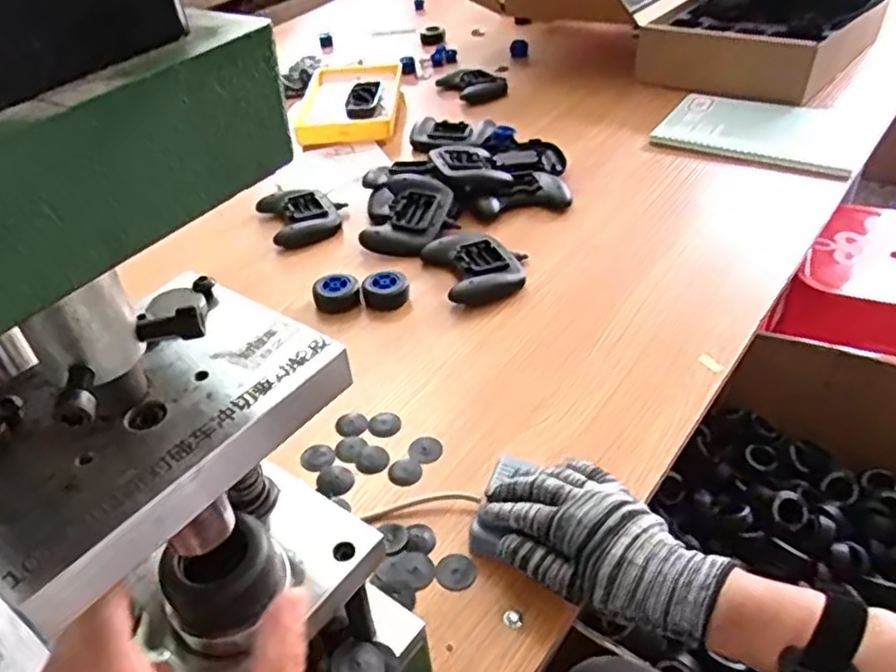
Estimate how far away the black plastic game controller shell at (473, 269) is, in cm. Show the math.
Edge pixels: (420, 258), (524, 258)
Real size ≈ 12.2 cm
Apparent size = 524 - 420 = 104 px
Focal length ≈ 700 px
Depth = focal length · real size / apparent size = 700 · 12.2 / 104 = 82.1 cm
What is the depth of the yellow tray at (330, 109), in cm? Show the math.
Edge pixels: (294, 110), (399, 110)
Real size ≈ 18.1 cm
Apparent size = 399 - 294 = 105 px
Depth = focal length · real size / apparent size = 700 · 18.1 / 105 = 120.7 cm
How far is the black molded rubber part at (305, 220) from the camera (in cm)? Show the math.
Edge pixels: (255, 206), (344, 206)
Real size ≈ 12.1 cm
Apparent size = 344 - 255 = 89 px
Depth = focal length · real size / apparent size = 700 · 12.1 / 89 = 95.2 cm
